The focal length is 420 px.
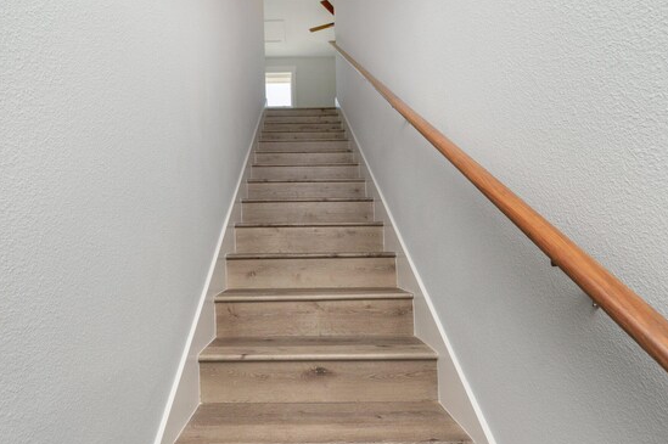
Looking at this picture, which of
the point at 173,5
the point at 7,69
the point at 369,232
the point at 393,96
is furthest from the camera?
the point at 369,232

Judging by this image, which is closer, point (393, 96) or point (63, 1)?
point (63, 1)

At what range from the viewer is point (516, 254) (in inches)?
37.7

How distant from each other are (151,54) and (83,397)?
0.85 m

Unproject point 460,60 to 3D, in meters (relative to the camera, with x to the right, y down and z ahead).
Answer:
(0.37, -0.48, 1.26)

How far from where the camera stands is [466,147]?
48.0 inches

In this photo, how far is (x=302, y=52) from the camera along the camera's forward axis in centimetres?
760

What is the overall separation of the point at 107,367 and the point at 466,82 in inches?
45.4

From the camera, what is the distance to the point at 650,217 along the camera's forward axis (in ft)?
2.04

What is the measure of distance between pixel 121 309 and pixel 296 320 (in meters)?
0.89

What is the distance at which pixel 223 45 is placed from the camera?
7.02 feet

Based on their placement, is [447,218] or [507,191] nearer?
[507,191]

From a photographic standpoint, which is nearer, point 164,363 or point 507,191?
point 507,191

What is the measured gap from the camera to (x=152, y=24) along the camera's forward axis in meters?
1.12

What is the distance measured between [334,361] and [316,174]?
1782mm

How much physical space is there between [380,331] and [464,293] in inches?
21.4

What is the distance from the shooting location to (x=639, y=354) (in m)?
0.64

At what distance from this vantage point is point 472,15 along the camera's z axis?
1.18 metres

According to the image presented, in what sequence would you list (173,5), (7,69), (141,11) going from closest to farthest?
(7,69) → (141,11) → (173,5)

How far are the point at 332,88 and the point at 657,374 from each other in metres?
7.77

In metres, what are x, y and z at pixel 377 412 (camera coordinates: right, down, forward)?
(0.14, 0.62, 1.34)

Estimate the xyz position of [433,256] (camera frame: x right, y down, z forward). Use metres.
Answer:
(0.36, 0.12, 1.52)

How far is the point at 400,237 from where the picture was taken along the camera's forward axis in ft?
6.34
